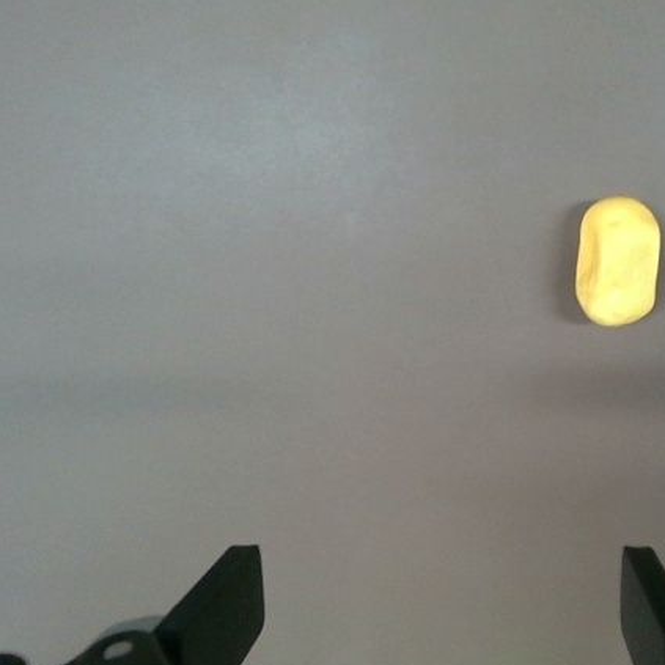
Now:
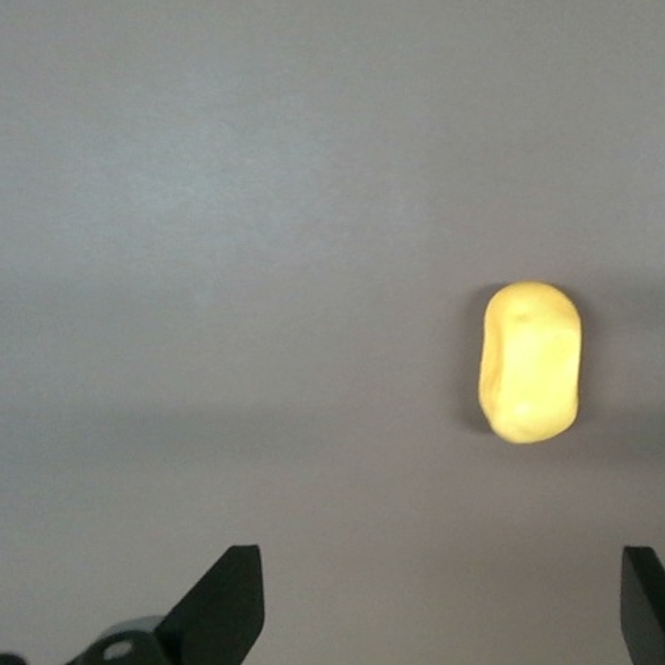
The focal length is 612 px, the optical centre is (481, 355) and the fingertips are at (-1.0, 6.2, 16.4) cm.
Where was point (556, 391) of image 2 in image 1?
[641, 282]
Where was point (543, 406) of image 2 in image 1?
[630, 294]
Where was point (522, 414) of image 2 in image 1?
[613, 301]
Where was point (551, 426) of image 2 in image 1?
[636, 310]
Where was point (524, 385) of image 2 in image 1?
[615, 278]
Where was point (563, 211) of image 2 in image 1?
[644, 139]
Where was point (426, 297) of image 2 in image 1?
[532, 213]
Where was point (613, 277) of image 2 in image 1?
out of view
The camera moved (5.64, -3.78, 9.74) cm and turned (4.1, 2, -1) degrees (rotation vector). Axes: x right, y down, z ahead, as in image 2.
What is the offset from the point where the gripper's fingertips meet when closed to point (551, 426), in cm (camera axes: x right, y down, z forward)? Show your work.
Match in image 1: (636, 310)
Lens distortion: small
Without the rotation = (636, 310) rotated by (-4.1, -2, 1) degrees = (613, 357)
Disparity in y = 357 − 426 = -69 px
Pixels from centre = 357 − 355 = 2 px
Depth = (focal length × move down − pixels from centre × move ahead) / disparity = (612 × (-3.78) − 2 × 9.74) / (-69) = (-2313.36 − 19.48) / (-69) = -2332.84 / (-69) = 33.8 cm
Right of the camera = (x − centre x) × depth / focal length = (551 − 481) × 33.8 / 612 = 3.9 cm
Down from the camera = (y − centre y) × depth / focal length = (426 − 355) × 33.8 / 612 = 3.9 cm
Offset = (right, down, depth) − fingertips = (3.9, 3.9, 33.8) − (-1.0, 6.2, 16.4) = (4.9, -2.3, 17.4) cm
Between the fingers? no
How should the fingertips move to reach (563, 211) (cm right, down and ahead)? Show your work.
Match in image 1: (644, 139)
Lens distortion: small
Without the rotation = (644, 139) rotated by (-4.1, -2, 1) degrees = (621, 191)
Disparity in x = 621 − 563 = 58 px
Pixels from centre = 621 − 481 = 140 px
Depth = (focal length × move right − pixels from centre × move ahead) / disparity = (612 × 5.64 − 140 × 9.74) / 58 = (3451.68 − 1363.6) / 58 = 2088.08 / 58 = 36.0 cm
Right of the camera = (x − centre x) × depth / focal length = (563 − 481) × 36.0 / 612 = 4.8 cm
Down from the camera = (y − centre y) × depth / focal length = (211 − 355) × 36.0 / 612 = -8.5 cm
Offset = (right, down, depth) − fingertips = (4.8, -8.5, 36.0) − (-1.0, 6.2, 16.4) = (5.8, -14.7, 19.6) cm
Between the fingers? no
